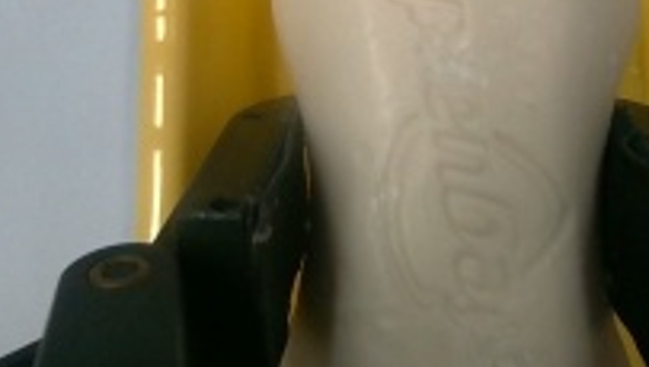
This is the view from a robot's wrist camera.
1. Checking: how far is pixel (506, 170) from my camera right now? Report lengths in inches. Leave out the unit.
2.8
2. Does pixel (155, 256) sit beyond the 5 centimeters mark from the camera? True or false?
true
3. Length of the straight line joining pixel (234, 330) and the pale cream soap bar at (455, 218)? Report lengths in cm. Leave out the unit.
2.5
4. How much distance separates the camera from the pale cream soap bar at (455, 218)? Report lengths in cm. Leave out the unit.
7.1
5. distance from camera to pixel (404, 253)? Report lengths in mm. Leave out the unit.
72
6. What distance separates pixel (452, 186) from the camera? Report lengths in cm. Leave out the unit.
7.1
